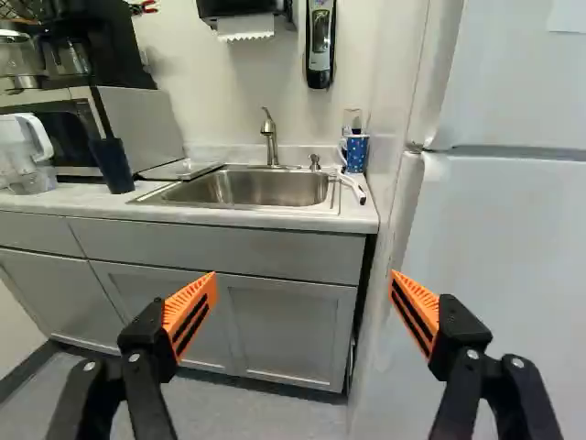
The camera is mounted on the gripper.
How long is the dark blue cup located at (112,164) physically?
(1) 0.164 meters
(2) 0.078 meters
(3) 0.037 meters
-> (1)
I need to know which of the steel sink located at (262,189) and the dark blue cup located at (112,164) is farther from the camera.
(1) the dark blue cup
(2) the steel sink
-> (2)
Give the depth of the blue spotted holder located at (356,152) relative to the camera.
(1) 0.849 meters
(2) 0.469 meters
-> (1)
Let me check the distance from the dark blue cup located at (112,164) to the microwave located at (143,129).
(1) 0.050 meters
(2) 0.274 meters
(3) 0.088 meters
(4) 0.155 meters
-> (2)
